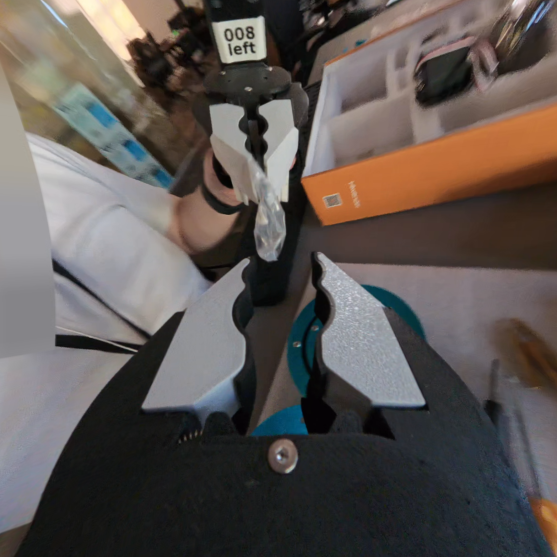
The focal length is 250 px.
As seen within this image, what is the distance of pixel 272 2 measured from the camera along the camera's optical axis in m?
1.43

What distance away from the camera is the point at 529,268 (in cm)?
21.8

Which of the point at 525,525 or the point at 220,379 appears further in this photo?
the point at 220,379

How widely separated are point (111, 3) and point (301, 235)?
7670 millimetres

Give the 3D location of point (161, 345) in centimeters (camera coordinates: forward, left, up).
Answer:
(8.1, 3.7, -2.1)

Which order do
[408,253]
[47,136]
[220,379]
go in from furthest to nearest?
[47,136] > [408,253] > [220,379]

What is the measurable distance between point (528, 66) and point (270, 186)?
379 mm

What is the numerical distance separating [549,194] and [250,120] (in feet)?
1.00

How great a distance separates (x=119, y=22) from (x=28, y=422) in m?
7.63

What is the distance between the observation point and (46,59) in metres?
2.03

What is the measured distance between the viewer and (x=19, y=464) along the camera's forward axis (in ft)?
0.79

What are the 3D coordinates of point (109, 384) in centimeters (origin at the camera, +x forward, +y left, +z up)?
(7.0, 4.5, -2.9)

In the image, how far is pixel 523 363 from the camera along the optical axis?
183 millimetres

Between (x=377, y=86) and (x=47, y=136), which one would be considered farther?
(x=47, y=136)

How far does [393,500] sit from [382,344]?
0.137ft

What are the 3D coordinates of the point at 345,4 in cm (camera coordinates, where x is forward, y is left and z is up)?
(238.6, -64.0, 259.3)

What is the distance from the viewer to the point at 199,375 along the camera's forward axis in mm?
71

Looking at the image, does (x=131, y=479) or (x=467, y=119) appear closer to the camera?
(x=131, y=479)

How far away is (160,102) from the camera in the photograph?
15.581 feet

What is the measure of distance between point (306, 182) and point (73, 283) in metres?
0.30

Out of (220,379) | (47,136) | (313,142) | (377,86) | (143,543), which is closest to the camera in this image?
(143,543)

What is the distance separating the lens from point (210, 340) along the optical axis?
82mm

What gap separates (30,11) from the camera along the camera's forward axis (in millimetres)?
1975
